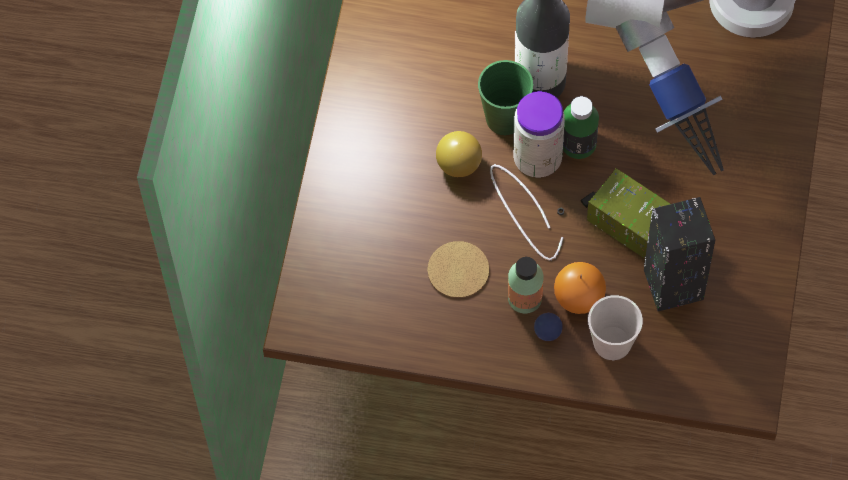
distance camera the surface at (235, 313)
(A) 915 centimeters
(B) 394 centimeters
(C) 600 centimeters
B
distance camera the jar at (538, 134)
(A) 106 centimeters
(B) 240 centimeters
(C) 361 centimeters
(D) 160 centimeters
C
distance camera the box at (624, 210)
(A) 363 centimeters
(B) 615 centimeters
(C) 1041 centimeters
A
distance camera the ball at (548, 326)
(A) 569 centimeters
(B) 358 centimeters
B
distance camera the cup at (503, 93)
(A) 206 centimeters
(B) 376 centimeters
B
distance camera the surface at (782, 216)
(A) 661 centimeters
(B) 369 centimeters
B
